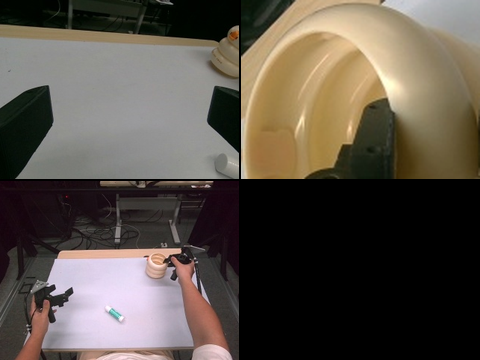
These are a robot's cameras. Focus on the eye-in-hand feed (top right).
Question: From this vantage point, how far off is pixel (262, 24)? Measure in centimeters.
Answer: 163.1 centimeters

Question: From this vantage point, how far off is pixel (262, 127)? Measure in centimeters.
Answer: 16.3 centimeters

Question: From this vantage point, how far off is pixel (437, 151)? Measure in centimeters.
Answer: 8.8 centimeters

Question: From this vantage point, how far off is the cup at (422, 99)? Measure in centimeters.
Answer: 8.9 centimeters

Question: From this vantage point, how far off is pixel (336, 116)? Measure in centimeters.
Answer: 17.7 centimeters

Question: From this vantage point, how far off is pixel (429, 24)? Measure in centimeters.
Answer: 22.2 centimeters

